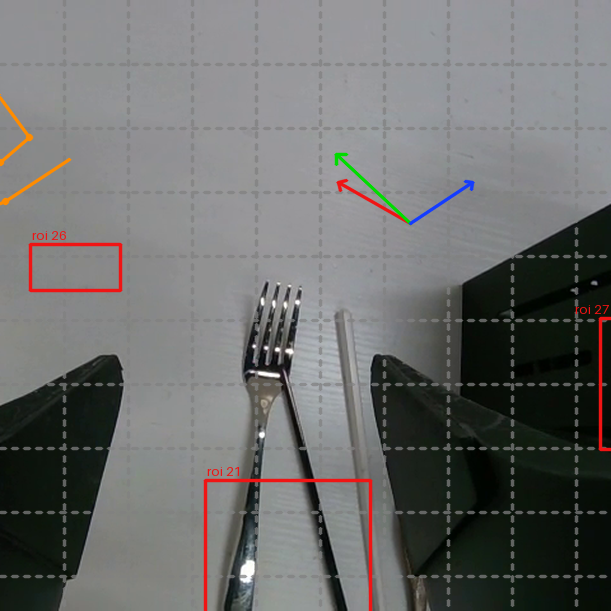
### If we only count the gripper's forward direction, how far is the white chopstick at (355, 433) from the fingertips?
3.9 centimetres

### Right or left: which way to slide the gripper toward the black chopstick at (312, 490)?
right

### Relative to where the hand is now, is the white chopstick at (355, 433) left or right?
right

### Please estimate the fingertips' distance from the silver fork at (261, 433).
12.6 centimetres

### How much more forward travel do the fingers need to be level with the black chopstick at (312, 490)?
1.0 centimetres

